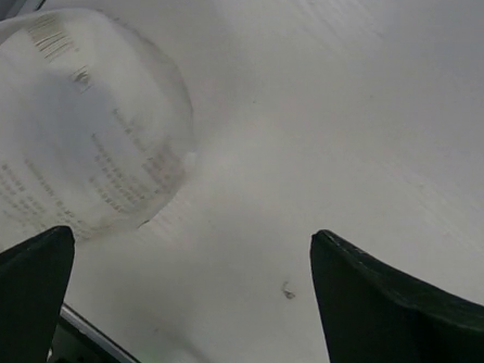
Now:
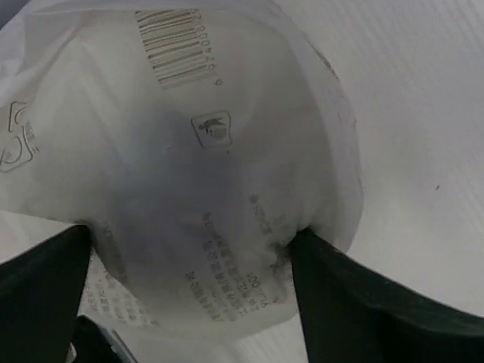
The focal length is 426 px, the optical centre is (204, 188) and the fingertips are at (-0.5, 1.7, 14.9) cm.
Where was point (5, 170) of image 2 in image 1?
out of view
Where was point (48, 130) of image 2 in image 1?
out of view
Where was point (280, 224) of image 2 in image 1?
[134, 124]
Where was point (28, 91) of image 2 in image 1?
out of view
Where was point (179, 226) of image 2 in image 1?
[76, 140]
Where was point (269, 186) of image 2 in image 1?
[121, 102]
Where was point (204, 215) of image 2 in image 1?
[91, 135]
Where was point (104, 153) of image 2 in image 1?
[19, 107]
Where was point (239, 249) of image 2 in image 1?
[116, 154]
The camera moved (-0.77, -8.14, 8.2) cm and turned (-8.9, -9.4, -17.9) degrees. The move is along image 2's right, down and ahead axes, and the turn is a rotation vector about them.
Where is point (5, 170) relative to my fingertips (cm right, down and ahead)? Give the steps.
In image 1: out of view, so can't triangulate
Depth: about 13.3 cm
Right of the camera = (x - centre x) * depth / focal length = (5 - 204) * 13.3 / 426 = -6.2 cm
Down from the camera = (y - centre y) * depth / focal length = (170 - 188) * 13.3 / 426 = -0.6 cm
From the fingertips = (right, down, depth) - fingertips = (-6.2, -0.6, 13.3) - (-0.5, 1.7, 14.9) = (-5.7, -2.3, -1.6) cm
Would the fingertips close on that exact spot? no
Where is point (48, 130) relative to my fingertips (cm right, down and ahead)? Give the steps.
In image 1: out of view, so can't triangulate
Depth: about 13.2 cm
Right of the camera = (x - centre x) * depth / focal length = (48 - 204) * 13.2 / 426 = -4.8 cm
Down from the camera = (y - centre y) * depth / focal length = (130 - 188) * 13.2 / 426 = -1.8 cm
From the fingertips = (right, down, depth) - fingertips = (-4.8, -1.8, 13.2) - (-0.5, 1.7, 14.9) = (-4.3, -3.5, -1.7) cm
Would the fingertips close on that exact spot? no
